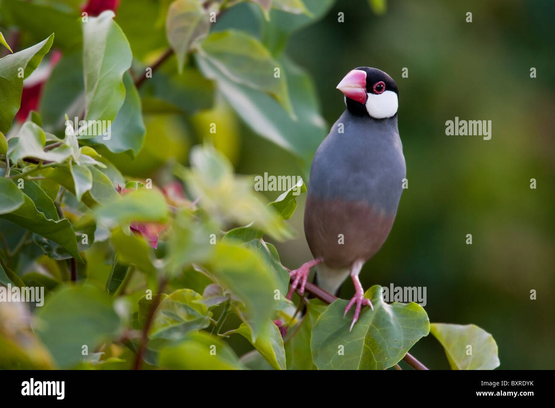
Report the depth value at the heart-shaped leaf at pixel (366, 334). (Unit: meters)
0.34m
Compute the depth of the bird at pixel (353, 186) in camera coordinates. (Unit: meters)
0.42m
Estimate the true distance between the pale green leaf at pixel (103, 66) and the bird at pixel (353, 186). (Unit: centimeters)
15cm
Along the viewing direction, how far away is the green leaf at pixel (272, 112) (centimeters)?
46cm
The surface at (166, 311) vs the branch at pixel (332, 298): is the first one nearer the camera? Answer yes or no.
Yes
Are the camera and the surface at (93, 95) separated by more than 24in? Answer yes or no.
No
